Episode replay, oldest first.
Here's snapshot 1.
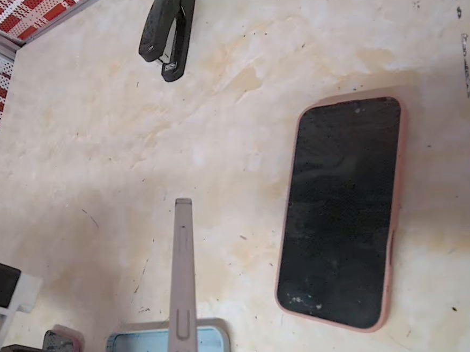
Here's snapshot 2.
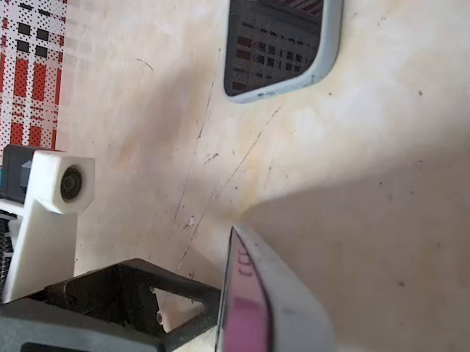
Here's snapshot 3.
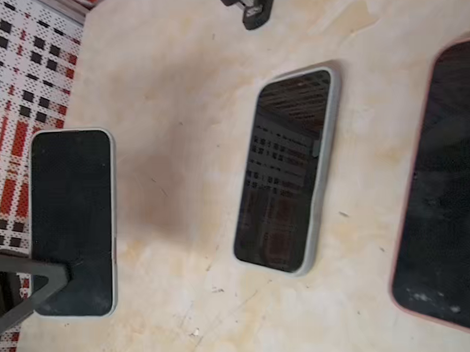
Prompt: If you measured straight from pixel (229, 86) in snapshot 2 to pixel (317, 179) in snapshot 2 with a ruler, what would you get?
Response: about 3.1 inches

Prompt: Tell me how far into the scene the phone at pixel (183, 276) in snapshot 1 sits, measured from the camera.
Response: about 4.4 inches

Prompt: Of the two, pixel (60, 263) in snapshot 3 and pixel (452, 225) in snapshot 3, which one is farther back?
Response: pixel (60, 263) in snapshot 3

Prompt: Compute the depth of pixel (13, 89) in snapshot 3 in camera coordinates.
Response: about 27.3 inches

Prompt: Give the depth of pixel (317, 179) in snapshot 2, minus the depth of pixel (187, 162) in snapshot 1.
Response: -7.7 inches

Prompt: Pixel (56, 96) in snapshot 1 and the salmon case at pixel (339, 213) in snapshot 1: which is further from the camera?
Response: pixel (56, 96) in snapshot 1

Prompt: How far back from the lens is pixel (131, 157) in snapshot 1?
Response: about 16.6 inches

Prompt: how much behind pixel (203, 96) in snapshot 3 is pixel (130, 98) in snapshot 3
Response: about 4.7 inches

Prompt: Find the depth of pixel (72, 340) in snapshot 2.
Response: about 5.4 inches

